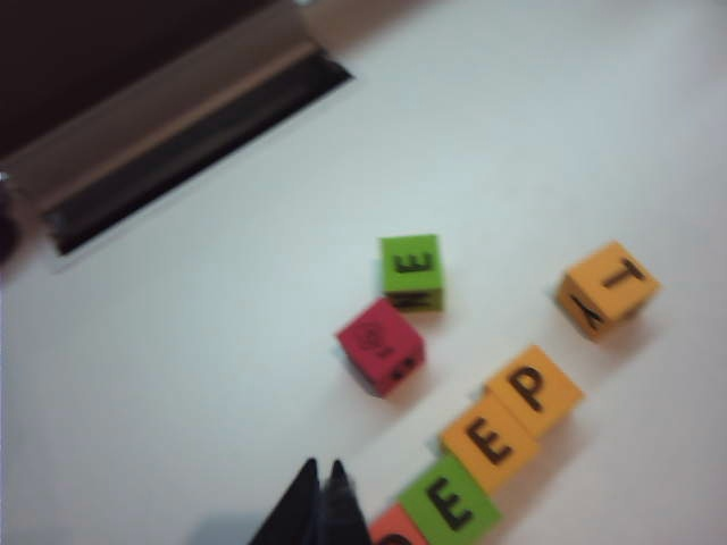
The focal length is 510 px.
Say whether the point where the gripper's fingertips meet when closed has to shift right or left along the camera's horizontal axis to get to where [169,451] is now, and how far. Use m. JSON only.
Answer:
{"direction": "left", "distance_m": 0.160}

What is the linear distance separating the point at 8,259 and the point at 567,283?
549 mm

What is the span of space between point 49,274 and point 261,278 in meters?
0.222

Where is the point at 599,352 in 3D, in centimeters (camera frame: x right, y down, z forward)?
(18.7, 6.5, 42.8)

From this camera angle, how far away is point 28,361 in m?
0.482

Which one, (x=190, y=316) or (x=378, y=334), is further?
(x=190, y=316)

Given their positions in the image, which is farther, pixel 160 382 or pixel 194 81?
pixel 194 81

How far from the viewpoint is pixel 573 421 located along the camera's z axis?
40.6 cm

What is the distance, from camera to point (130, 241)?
530 mm

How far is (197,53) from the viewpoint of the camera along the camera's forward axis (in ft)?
1.846

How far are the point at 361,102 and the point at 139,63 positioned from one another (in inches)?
9.56

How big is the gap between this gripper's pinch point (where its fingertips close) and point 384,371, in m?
0.297

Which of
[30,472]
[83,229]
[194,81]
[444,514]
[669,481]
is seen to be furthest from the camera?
[194,81]

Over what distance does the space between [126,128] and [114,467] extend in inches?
14.03

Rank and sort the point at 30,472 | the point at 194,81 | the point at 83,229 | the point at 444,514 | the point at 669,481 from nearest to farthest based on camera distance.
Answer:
1. the point at 444,514
2. the point at 669,481
3. the point at 30,472
4. the point at 83,229
5. the point at 194,81

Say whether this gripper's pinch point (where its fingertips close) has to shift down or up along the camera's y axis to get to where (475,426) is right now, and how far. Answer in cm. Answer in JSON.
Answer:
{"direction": "down", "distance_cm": 7.0}

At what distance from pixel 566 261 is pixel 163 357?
37.5 centimetres

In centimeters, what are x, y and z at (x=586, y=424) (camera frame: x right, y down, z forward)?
(16.6, 11.7, 40.4)

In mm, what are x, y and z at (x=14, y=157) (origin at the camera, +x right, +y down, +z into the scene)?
(-365, -119, 526)

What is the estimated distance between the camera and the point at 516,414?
1.198 ft

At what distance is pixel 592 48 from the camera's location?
1.889 feet

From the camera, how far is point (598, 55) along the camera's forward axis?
22.47 inches

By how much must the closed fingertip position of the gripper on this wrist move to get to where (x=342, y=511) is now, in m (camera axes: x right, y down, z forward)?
(0.004, 0.000, -0.013)

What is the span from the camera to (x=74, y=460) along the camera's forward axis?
43.6 cm

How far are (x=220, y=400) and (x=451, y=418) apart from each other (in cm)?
19.6

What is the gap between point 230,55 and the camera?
58.6cm

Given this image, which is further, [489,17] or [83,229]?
[489,17]
